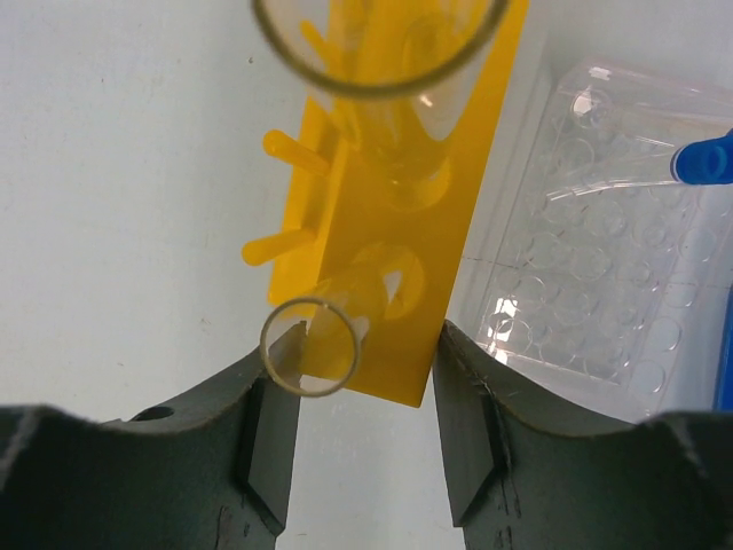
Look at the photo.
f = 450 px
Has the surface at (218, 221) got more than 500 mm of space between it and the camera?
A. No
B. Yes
A
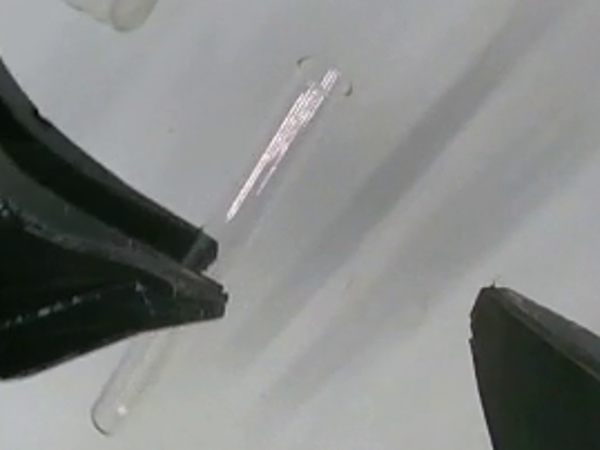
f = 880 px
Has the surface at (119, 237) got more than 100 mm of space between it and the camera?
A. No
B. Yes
B
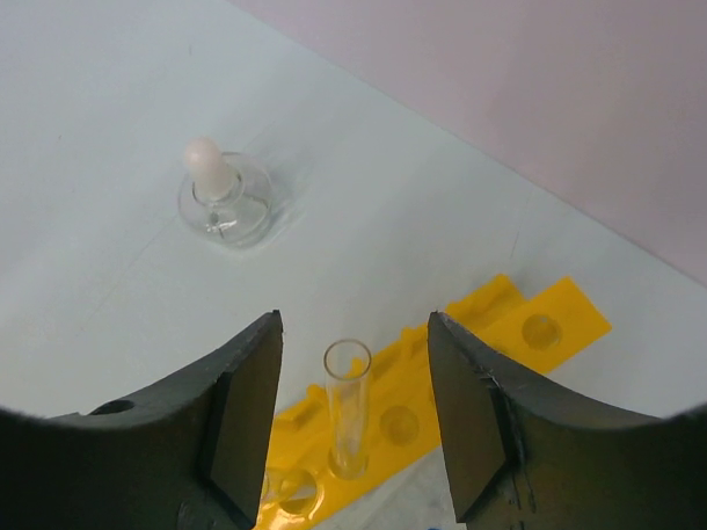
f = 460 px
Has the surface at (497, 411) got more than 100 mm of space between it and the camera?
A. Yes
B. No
B
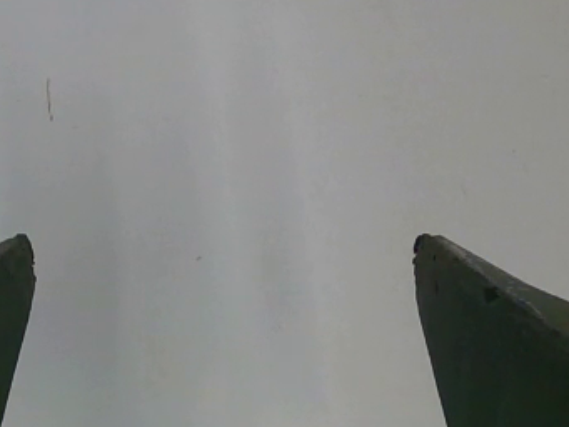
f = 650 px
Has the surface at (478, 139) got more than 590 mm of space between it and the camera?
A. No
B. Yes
A
